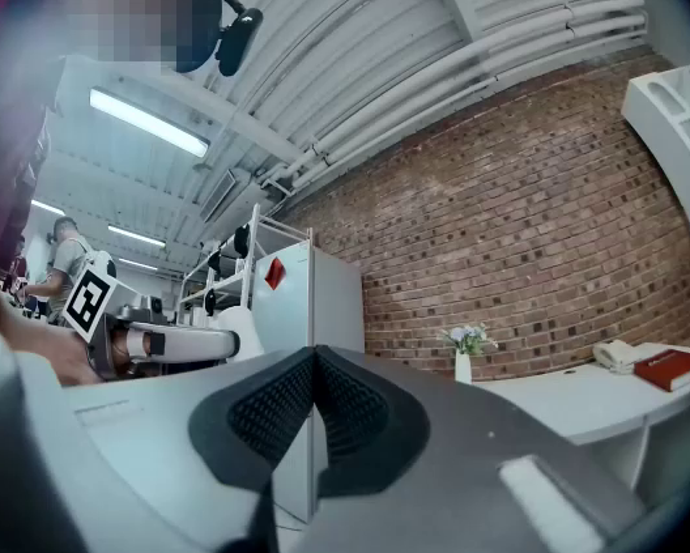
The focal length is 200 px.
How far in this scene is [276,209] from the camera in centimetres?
225.6

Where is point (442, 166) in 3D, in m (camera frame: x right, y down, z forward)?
(0.707, -0.752, 1.219)

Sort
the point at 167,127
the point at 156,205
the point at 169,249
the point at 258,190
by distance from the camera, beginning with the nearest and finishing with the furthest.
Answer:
the point at 167,127 < the point at 258,190 < the point at 156,205 < the point at 169,249

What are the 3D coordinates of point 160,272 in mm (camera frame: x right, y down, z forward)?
(-5158, 18, 4187)

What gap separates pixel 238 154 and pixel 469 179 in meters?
2.260

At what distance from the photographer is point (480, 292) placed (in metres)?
1.007

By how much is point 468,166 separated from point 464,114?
0.508 meters

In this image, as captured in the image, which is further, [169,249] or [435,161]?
[169,249]

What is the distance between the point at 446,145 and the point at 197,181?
2.920m

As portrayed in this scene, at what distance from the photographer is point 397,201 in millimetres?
1408

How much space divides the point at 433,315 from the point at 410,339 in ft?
0.649

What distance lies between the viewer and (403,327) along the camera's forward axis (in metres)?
1.246

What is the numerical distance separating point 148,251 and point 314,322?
5753mm

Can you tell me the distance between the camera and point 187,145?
1.145 m

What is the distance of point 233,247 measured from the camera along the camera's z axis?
5.955ft

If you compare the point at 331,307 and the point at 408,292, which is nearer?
the point at 331,307

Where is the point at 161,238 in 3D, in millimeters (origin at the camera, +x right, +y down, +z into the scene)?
(-4279, -800, 3432)

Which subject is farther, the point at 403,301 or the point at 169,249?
the point at 169,249

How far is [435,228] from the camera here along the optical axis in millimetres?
1214

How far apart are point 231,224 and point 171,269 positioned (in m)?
3.552

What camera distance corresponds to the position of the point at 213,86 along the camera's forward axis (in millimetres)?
1000

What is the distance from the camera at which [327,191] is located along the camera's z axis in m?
1.931

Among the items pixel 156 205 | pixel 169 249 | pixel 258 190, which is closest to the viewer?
pixel 258 190
